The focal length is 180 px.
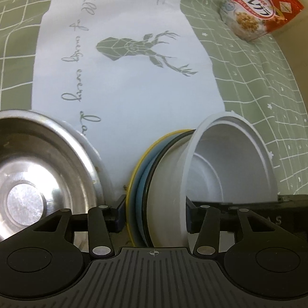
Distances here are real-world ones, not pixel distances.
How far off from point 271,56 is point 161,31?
1.538 feet

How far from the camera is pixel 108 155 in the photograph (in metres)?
0.199

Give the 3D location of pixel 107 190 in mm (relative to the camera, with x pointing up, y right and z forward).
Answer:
(-38, -50, 183)

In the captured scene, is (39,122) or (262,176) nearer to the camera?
(39,122)

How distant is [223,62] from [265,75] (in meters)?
0.179

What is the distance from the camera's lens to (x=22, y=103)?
0.167 meters

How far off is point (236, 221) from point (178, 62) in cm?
26.2

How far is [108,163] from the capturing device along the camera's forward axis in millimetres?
197

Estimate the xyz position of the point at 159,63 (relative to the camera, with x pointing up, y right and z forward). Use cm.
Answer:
(14.0, 0.9, 25.2)

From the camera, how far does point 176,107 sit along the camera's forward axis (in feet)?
0.810

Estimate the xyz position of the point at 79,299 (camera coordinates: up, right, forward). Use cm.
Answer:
(-4.2, -2.1, 3.5)

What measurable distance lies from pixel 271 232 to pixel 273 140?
283mm

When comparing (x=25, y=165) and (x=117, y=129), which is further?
(x=117, y=129)

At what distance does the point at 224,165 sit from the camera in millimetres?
187

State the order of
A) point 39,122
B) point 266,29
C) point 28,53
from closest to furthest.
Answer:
point 39,122 → point 28,53 → point 266,29

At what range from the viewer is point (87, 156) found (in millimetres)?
145

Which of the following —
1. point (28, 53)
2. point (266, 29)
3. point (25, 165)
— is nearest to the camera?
point (25, 165)

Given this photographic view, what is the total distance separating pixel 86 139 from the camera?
0.193m

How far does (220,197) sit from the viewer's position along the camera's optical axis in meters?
0.197

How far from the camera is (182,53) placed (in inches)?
10.85

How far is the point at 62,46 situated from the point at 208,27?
33.8 centimetres

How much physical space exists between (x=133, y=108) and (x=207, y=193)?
138mm

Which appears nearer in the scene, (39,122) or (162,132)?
(39,122)
